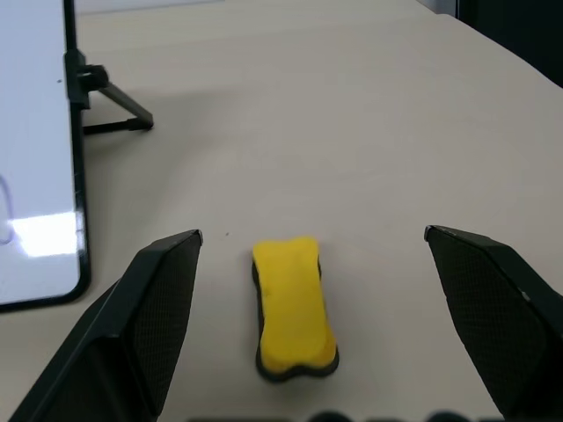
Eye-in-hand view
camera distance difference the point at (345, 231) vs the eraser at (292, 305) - 52 mm
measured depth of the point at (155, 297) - 68 mm
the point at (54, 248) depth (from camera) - 196 mm
